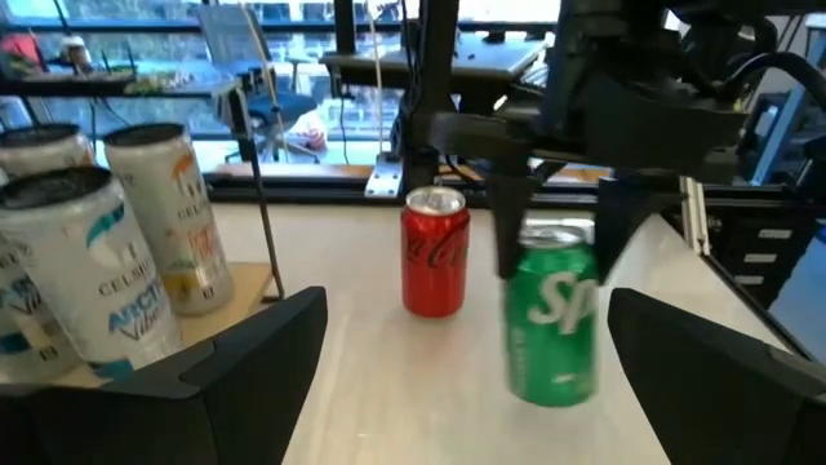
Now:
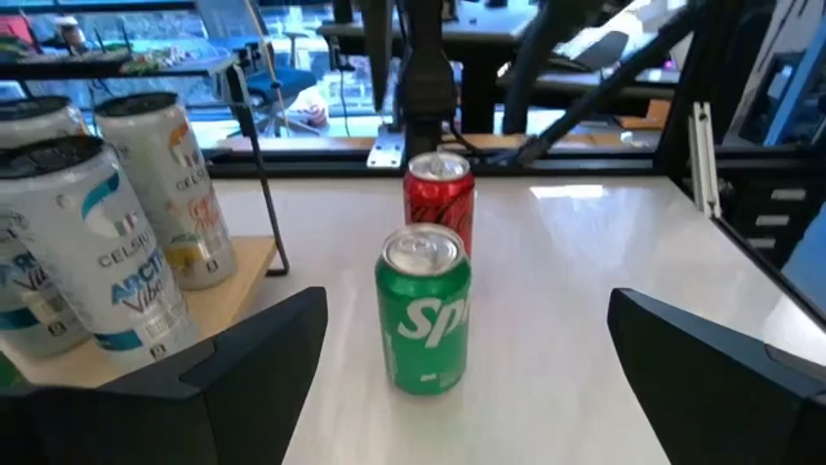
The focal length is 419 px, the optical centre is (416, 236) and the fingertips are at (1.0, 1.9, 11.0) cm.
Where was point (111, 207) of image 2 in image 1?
[114, 236]
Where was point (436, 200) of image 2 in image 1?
[433, 234]
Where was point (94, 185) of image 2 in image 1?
[101, 216]
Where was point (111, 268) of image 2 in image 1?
[110, 296]
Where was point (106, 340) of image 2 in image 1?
[100, 368]
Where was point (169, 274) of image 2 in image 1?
[167, 302]
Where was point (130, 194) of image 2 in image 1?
[133, 223]
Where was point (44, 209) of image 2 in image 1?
[50, 238]
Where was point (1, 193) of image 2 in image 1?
[9, 222]
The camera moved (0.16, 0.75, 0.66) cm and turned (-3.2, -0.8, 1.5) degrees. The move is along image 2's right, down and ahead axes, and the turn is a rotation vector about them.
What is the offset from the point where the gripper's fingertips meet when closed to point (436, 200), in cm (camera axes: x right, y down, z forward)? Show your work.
In image 1: (433, 234)
Lens distortion: small, but the parallax is too slight for a reliable depth
Depth ≈ 36.1 cm
Right of the camera = (x − centre x) × depth / focal length = (436 − 416) × 36.1 / 419 = 1.7 cm
Down from the camera = (y − centre y) × depth / focal length = (200 − 236) × 36.1 / 419 = -3.1 cm
Offset = (right, down, depth) − fingertips = (1.7, -3.1, 36.1) − (1.0, 1.9, 11.0) = (0.7, -5.0, 25.1) cm
Would the fingertips close on that exact spot? no
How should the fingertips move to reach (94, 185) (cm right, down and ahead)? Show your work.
In image 1: (101, 216)
Lens distortion: small
Corrected for the turn = (101, 216) rotated by (3.2, 0.8, -1.5) degrees = (108, 201)
Shift in y = 201 − 185 = 16 px
Pixels from centre = 201 − 236 = -35 px
Depth = (focal length × move down − pixels from centre × move ahead) / shift = (419 × 0.75 − (-35) × 0.66) / 16 = (314.25 − (-23.1)) / 16 = 337.35 / 16 = 21.1 cm
Right of the camera ≈ -16.4 cm
Down from the camera ≈ -2.6 cm
Offset = (right, down, depth) − fingertips = (-16.4, -2.6, 21.1) − (1.0, 1.9, 11.0) = (-17.4, -4.5, 10.1) cm
Would the fingertips close on that exact spot? no
